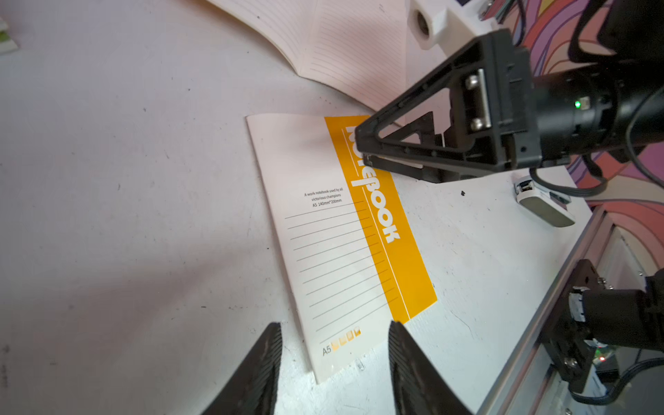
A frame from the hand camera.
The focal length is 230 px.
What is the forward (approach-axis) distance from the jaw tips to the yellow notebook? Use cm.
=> Approximately 9.9 centimetres
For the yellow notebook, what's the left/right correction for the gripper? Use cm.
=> Left by 0.2 centimetres
